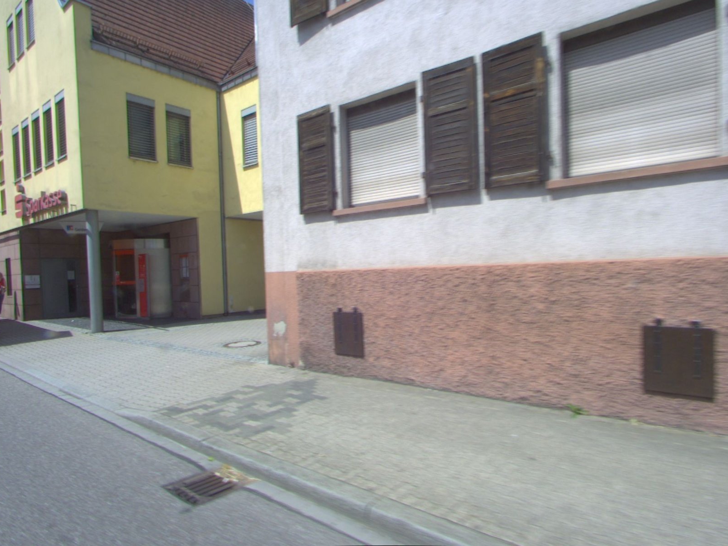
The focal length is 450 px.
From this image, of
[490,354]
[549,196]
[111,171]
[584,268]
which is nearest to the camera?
[584,268]

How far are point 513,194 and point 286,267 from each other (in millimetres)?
3669

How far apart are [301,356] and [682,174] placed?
203 inches

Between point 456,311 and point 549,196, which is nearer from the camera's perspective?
point 549,196

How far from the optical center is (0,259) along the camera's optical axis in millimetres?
17619

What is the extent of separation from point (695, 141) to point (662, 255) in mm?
987

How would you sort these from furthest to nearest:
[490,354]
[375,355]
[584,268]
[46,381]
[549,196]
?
1. [46,381]
2. [375,355]
3. [490,354]
4. [549,196]
5. [584,268]

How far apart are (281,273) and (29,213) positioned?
1189cm

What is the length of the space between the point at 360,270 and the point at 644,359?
3.35 meters

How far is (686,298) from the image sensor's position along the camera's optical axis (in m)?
3.61

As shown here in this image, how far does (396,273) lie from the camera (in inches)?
216

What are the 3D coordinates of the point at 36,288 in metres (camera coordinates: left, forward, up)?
(11.14, 15.89, -0.52)

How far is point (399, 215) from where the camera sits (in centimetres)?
554

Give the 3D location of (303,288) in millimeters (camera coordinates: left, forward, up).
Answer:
(869, 6581, -223)

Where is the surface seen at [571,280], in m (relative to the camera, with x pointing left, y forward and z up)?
(-2.00, 4.18, -0.07)

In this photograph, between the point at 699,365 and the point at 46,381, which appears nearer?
the point at 699,365

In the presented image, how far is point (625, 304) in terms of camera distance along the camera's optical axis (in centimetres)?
390

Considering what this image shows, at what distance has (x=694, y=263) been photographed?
356 centimetres

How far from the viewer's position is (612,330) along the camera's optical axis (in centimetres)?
397

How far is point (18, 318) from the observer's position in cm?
1615

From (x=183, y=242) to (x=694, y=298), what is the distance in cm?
1400

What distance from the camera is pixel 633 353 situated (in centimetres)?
385

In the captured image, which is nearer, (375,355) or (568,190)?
(568,190)
